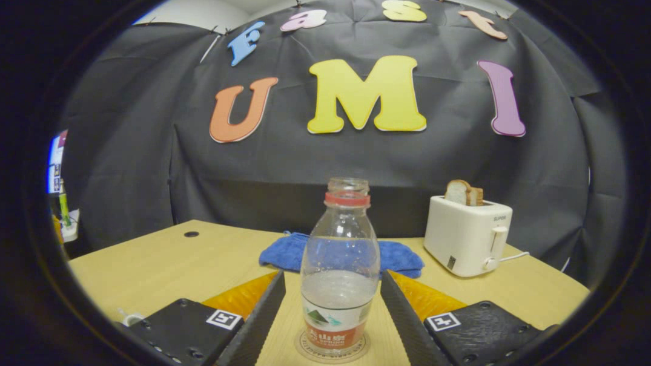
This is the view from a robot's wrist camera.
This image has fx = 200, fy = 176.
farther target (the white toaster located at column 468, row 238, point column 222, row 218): Point column 222, row 218
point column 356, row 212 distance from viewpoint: 5 inches
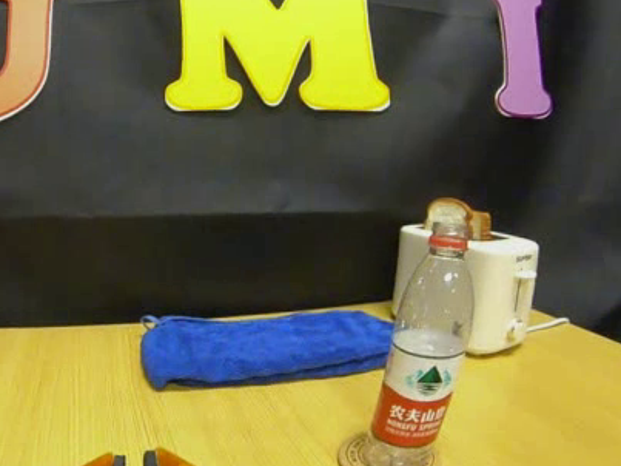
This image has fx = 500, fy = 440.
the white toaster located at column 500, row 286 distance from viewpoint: 23 inches
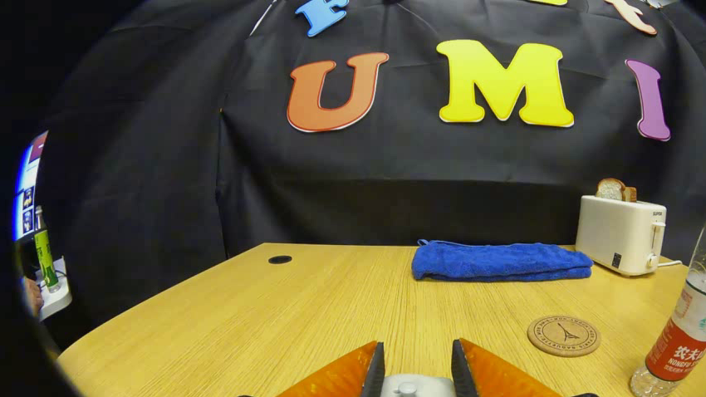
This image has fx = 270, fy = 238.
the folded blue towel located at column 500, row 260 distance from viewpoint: 16 inches
